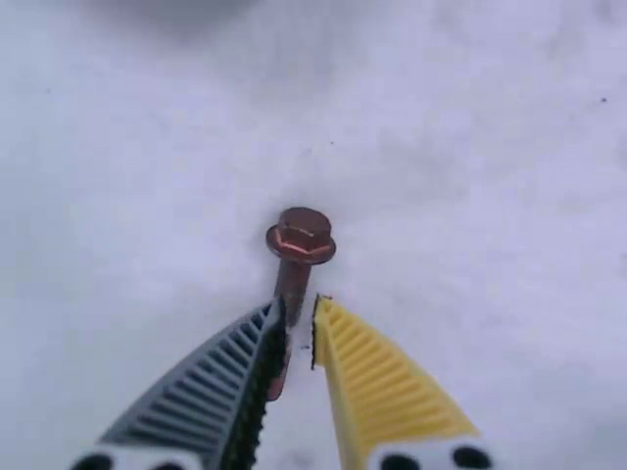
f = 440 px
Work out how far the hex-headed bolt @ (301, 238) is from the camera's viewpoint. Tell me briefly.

From where the picture was taken, the hex-headed bolt @ (301, 238) is about 12.1 centimetres away.

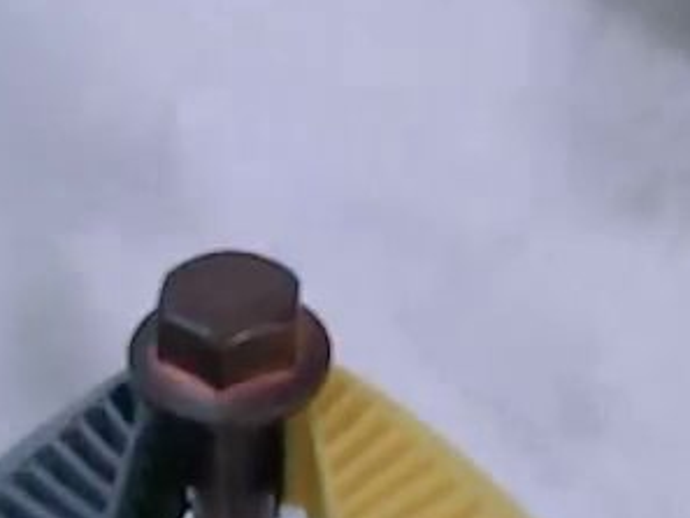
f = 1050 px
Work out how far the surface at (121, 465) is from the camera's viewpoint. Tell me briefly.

From where the picture was taken, the surface at (121, 465) is about 10.6 centimetres away.

